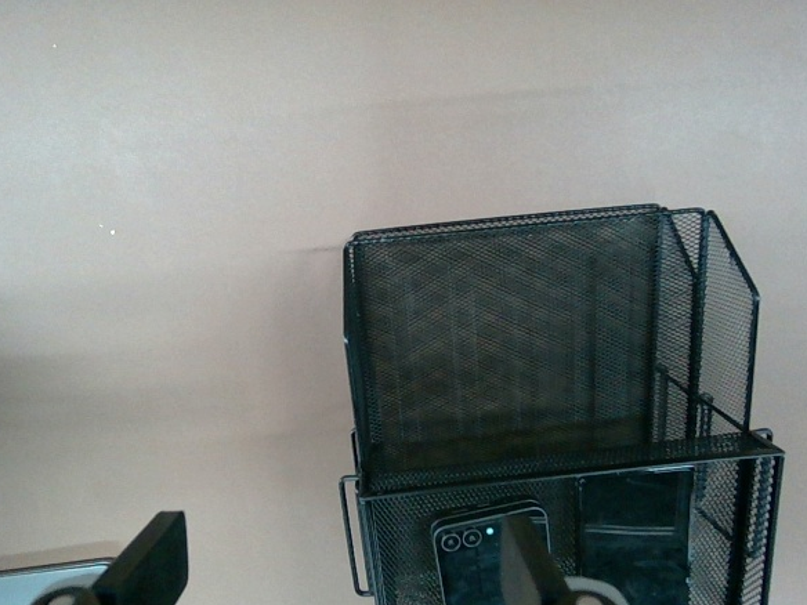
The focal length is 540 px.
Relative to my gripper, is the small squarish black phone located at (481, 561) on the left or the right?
right
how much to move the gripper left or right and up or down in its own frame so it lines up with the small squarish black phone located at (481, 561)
right: 73 mm; down: 102 mm
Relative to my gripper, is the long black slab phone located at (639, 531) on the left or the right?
right
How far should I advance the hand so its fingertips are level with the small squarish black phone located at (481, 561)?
approximately 159 mm
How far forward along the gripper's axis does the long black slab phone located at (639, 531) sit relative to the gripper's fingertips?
approximately 160 mm
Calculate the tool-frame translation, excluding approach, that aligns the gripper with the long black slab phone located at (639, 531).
right: 172 mm; down: 84 mm
